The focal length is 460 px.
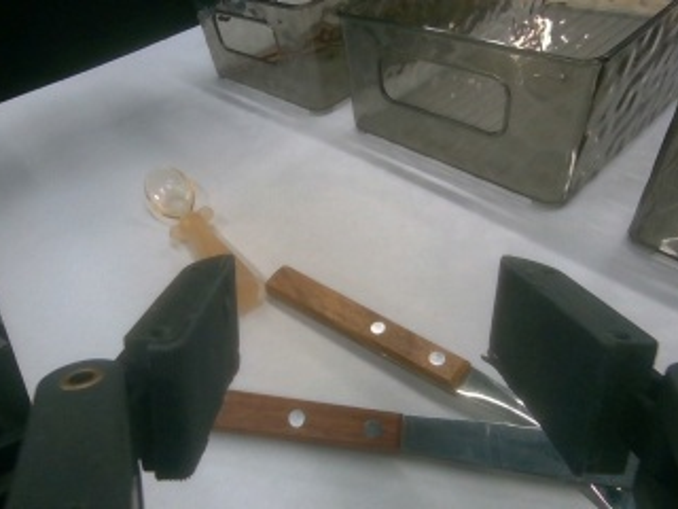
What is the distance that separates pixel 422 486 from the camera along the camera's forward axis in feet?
0.502

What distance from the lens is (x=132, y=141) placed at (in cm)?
35.3

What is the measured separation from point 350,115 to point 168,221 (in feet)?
0.490

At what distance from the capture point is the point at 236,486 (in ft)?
0.525

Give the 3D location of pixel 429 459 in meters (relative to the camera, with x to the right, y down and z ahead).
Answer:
(0.031, 0.070, 0.159)

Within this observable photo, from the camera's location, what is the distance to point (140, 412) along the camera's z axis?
0.212 ft

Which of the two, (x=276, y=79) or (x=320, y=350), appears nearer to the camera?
(x=320, y=350)

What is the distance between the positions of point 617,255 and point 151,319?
0.209 m

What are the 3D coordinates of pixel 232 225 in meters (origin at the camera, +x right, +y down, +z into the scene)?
(-0.062, -0.016, 0.263)

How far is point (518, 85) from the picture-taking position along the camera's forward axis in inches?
8.21

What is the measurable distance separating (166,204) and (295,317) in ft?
0.432

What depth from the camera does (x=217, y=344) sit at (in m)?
0.082

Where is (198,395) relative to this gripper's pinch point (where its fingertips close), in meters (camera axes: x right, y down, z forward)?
(-0.027, 0.015, -0.042)

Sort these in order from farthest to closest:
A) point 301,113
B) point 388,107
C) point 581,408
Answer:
point 301,113
point 388,107
point 581,408

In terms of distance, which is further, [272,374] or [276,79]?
[276,79]

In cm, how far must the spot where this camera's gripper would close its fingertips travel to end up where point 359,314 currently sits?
8.3

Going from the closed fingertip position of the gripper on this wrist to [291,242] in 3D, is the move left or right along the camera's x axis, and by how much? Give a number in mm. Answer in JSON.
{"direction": "left", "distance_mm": 31}

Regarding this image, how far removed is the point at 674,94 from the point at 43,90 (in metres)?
0.532

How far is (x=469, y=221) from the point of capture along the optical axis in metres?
0.240

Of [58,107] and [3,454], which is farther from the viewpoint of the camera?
[58,107]

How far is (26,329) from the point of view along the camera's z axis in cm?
22.6

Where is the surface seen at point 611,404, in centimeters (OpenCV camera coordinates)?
(4.1, 2.3, 7.1)

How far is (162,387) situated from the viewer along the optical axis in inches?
2.54

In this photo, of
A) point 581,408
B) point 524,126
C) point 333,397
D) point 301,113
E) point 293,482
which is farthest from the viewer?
point 301,113

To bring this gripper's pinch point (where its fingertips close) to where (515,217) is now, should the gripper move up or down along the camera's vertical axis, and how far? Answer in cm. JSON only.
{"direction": "up", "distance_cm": 2.5}

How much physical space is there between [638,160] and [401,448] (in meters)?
0.209

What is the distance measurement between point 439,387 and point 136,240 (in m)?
0.190
